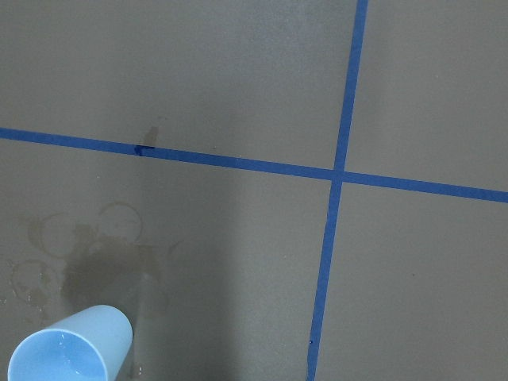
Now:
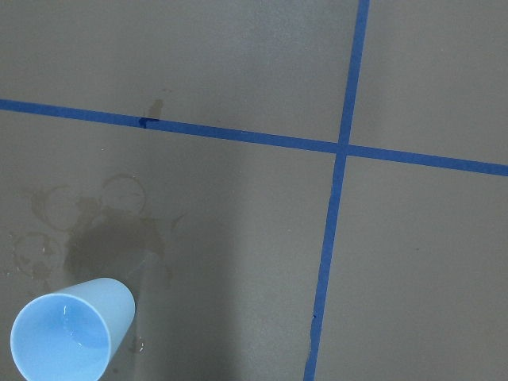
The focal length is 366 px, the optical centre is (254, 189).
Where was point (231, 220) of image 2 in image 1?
[227, 246]
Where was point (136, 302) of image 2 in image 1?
[133, 327]
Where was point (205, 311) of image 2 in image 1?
[202, 337]
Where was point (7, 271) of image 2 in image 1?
[5, 298]
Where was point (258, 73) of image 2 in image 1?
[253, 100]
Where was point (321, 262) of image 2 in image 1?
[317, 288]
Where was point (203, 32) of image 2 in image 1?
[198, 60]
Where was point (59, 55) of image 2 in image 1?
[54, 83]
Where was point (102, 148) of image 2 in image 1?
[98, 176]
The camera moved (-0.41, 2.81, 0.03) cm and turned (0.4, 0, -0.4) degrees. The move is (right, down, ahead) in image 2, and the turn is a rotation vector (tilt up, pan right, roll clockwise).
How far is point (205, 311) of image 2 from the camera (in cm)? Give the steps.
In image 1: (202, 337)
Lens distortion: small
Corrected for the turn = (202, 337) rotated by (-0.4, 0, 0.4) degrees = (201, 340)
Shift in y = 340 - 311 = 29 px
Pixels from centre = 340 - 189 = 151 px
Depth = (focal length * move down - pixels from centre * move ahead) / shift = (366 * 2.81 - 151 * 0.03) / 29 = (1028.46 - 4.53) / 29 = 1023.93 / 29 = 35.3 cm
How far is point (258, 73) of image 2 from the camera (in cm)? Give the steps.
In image 1: (253, 100)
Lens distortion: small
Corrected for the turn = (253, 100) rotated by (-0.4, 0, 0.4) degrees = (254, 103)
Shift in y = 103 - 73 = 30 px
Pixels from centre = 103 - 189 = -86 px
Depth = (focal length * move down - pixels from centre * move ahead) / shift = (366 * 2.81 - (-86) * 0.03) / 30 = (1028.46 - (-2.58)) / 30 = 1031.04 / 30 = 34.4 cm
